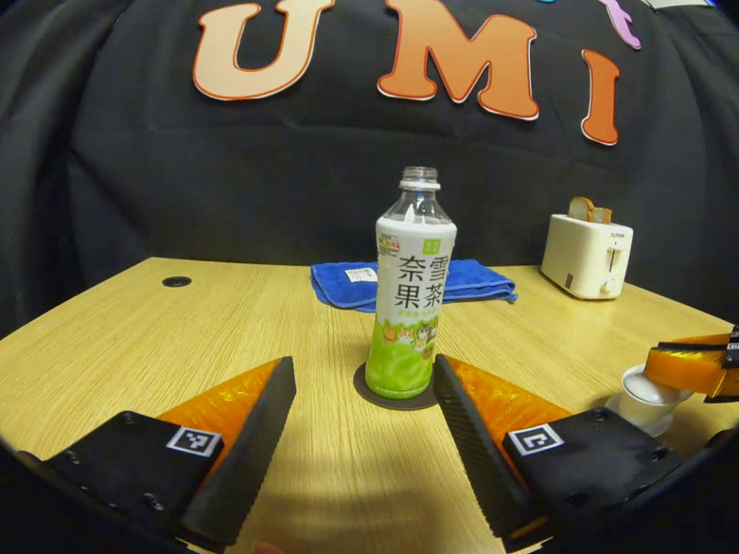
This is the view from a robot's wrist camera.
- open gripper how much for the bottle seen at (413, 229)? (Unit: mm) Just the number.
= 51
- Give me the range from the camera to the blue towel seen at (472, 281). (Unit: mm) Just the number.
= 494
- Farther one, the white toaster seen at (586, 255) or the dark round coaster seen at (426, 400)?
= white toaster
